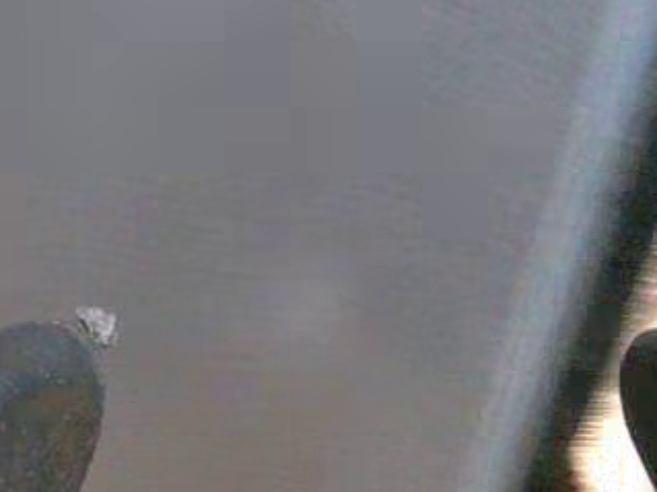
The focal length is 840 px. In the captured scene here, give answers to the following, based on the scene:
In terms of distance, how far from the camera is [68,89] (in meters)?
0.158

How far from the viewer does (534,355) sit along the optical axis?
193 millimetres

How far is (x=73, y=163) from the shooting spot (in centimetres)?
16.3

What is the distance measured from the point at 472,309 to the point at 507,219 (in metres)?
0.022

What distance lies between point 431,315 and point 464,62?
0.055 m

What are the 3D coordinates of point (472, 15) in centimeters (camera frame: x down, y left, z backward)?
(-4.3, -2.7, -16.1)

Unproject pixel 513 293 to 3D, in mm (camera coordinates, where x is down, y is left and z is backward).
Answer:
(11, -41, -185)

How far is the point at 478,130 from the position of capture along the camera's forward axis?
0.557 ft

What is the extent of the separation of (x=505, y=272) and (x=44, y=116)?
0.100m

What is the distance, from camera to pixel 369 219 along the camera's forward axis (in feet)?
0.571

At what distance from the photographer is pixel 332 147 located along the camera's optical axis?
167mm

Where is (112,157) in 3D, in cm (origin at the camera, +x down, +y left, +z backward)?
(-1.7, 4.2, -16.3)

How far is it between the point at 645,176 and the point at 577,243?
20 millimetres

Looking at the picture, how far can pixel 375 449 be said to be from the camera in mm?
194

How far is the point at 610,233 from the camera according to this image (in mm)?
182

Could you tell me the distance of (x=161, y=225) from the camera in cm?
16.9
